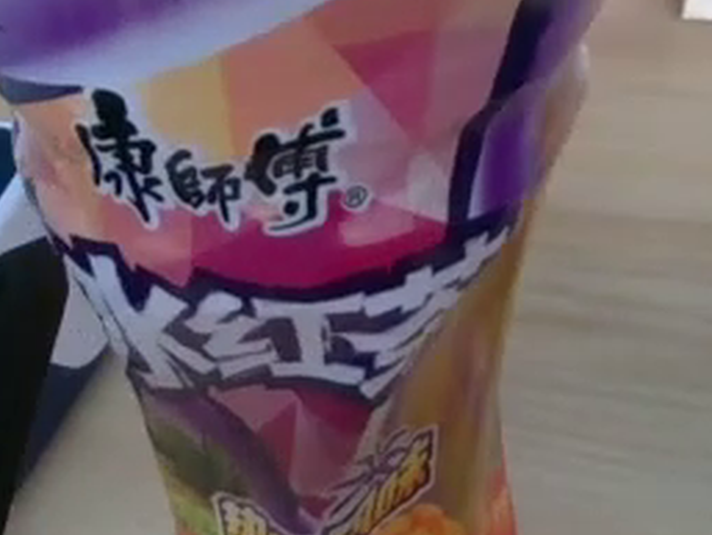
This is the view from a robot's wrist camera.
- farther from viewpoint the spot at (x=48, y=1) vs the bottle near (x=289, y=356): bottle near (x=289, y=356)
- camera depth of the spot at (x=397, y=414) (centimetres): 10.3
- the spot at (x=178, y=54) z-depth (centimetres): 6.3
